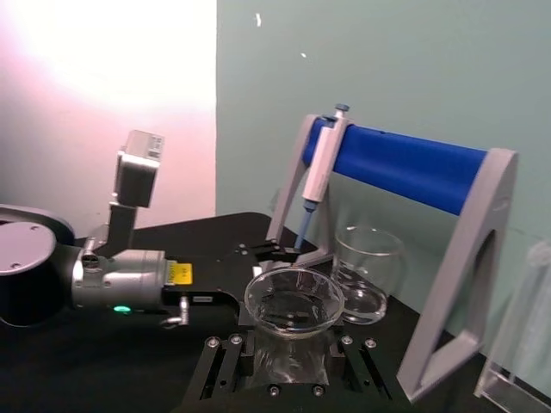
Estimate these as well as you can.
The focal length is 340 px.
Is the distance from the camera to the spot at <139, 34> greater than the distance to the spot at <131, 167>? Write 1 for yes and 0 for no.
1
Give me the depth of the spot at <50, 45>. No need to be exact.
78 cm
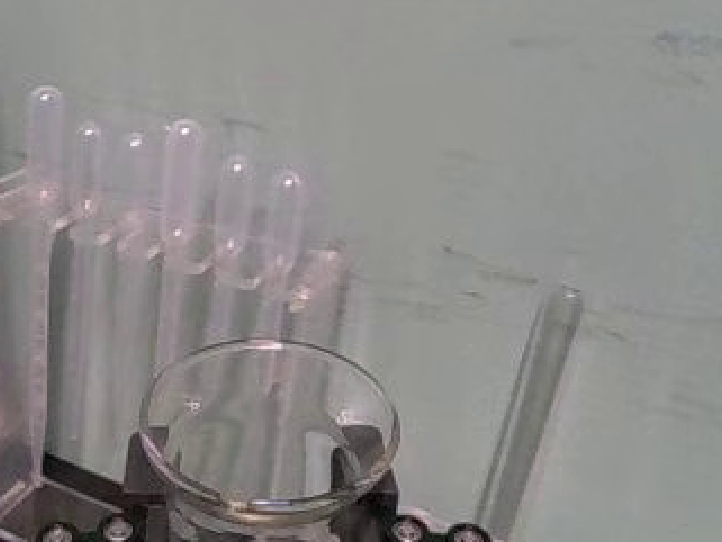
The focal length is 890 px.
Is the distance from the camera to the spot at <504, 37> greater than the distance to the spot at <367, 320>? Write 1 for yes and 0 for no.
0
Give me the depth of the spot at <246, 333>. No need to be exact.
44 cm
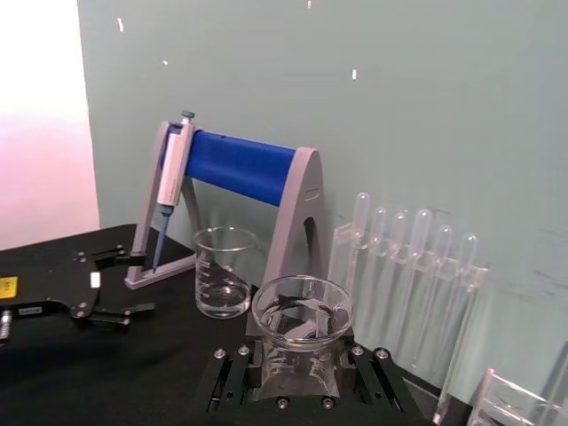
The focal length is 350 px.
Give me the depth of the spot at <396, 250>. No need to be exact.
37 cm
